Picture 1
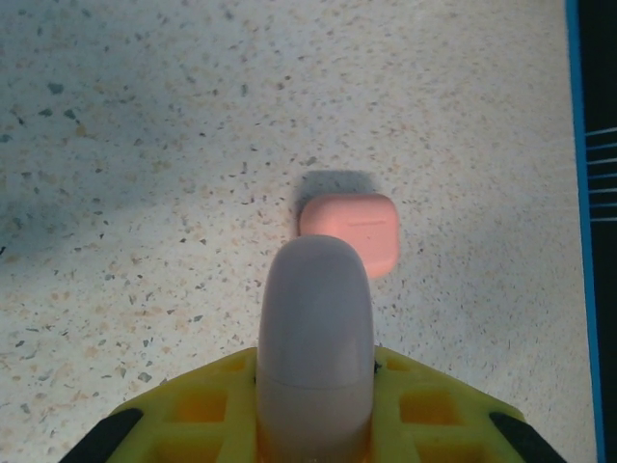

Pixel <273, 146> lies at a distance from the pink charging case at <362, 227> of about 5.7 centimeters.
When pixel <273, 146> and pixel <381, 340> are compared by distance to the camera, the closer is pixel <273, 146>.
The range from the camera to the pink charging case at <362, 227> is 18.1 centimeters.
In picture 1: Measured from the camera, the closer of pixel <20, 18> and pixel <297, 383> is pixel <297, 383>.
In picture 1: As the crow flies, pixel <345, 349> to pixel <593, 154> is 55.9 centimeters.
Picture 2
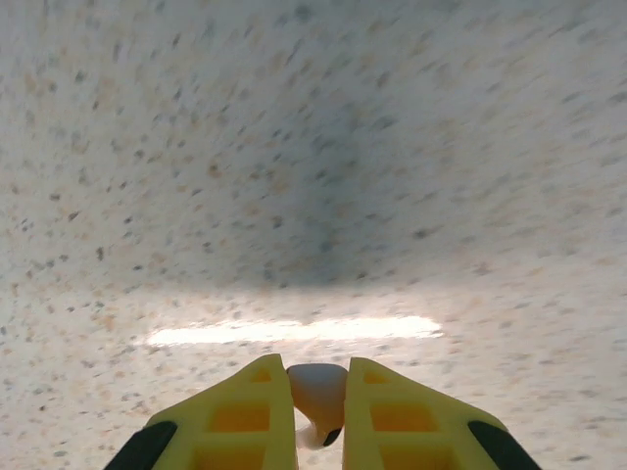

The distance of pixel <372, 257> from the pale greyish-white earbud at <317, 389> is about 5.3 centimeters.
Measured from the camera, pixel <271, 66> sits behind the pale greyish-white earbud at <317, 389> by 2.8 centimeters.
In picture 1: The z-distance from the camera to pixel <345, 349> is 6.3 centimeters.
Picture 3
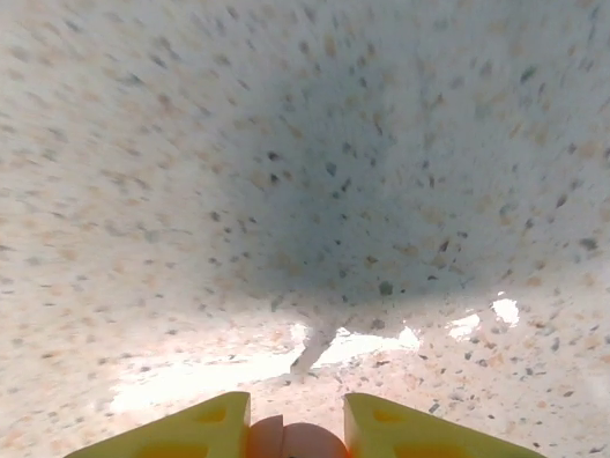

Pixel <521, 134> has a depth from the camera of 10.7 centimeters.
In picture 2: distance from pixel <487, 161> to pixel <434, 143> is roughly 1.8 centimeters
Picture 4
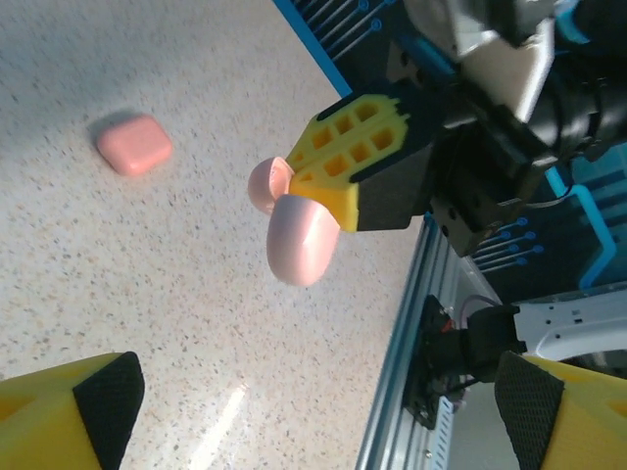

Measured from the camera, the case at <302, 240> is 14.3 centimeters away.
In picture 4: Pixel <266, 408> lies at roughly 34.9 centimeters from the camera.
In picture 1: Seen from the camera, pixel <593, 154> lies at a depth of 47.6 centimeters.
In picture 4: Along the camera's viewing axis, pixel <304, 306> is 42.5 centimeters out.
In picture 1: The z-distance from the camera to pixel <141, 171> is 14.0 centimeters.
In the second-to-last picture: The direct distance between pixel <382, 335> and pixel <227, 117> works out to 6.9 centimeters.
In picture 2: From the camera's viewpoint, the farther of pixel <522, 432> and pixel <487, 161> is pixel <522, 432>.
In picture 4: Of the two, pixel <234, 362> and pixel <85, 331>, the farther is pixel <234, 362>.
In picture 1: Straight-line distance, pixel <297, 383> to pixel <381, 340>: 17.0 centimeters.
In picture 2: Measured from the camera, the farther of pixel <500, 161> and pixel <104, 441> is pixel <104, 441>.
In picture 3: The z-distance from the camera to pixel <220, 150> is 11.1 centimeters.
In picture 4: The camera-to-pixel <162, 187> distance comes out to 34.5 centimeters.
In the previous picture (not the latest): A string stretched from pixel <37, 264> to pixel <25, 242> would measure 0.7 centimeters.
